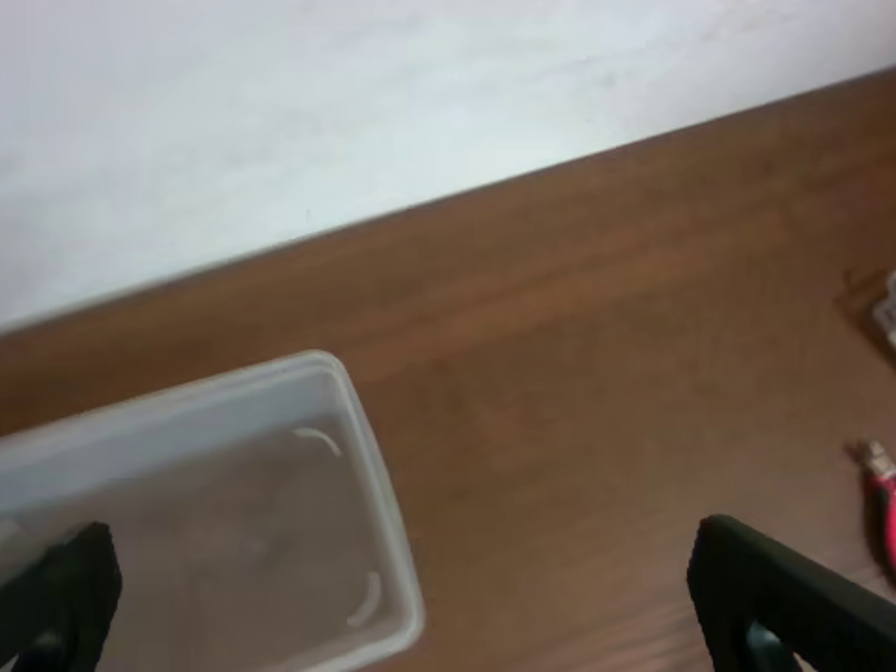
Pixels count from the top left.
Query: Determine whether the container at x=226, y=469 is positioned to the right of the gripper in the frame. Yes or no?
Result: No.
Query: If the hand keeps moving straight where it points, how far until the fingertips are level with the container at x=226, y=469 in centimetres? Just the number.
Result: 30.3
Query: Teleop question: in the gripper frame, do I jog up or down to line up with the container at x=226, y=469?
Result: down
